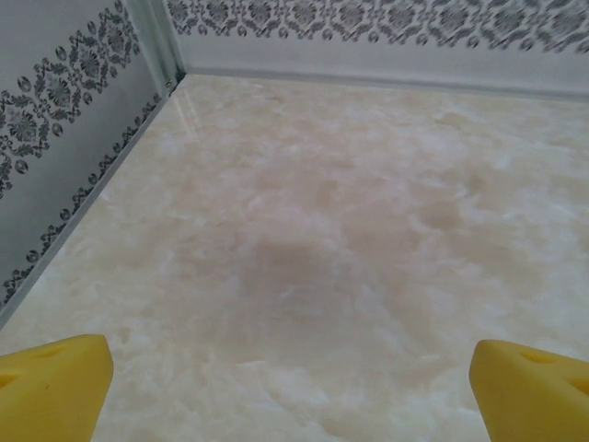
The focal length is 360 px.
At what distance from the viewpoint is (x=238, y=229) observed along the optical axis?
347 mm

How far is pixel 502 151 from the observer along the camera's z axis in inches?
15.01

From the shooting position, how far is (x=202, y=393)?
26.0 cm

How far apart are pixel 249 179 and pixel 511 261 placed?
0.842 feet

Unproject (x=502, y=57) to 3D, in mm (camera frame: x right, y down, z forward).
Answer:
(263, -204, 440)

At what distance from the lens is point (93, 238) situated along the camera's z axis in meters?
0.35

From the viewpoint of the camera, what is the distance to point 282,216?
0.35 m

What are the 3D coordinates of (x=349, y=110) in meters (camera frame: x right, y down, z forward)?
(0.075, -0.139, 0.444)

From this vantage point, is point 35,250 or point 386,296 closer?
point 386,296

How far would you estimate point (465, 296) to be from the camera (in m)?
0.29

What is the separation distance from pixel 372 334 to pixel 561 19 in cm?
41.0

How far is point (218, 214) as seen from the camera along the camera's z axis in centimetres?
36.1

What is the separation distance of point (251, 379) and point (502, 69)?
464 mm

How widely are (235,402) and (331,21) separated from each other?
17.63 inches

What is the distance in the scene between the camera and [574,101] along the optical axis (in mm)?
421

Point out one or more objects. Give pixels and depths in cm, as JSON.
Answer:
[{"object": "wall", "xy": [55, 138], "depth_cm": 39.6}]

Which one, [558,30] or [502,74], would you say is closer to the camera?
[558,30]

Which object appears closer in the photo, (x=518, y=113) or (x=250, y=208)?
(x=250, y=208)
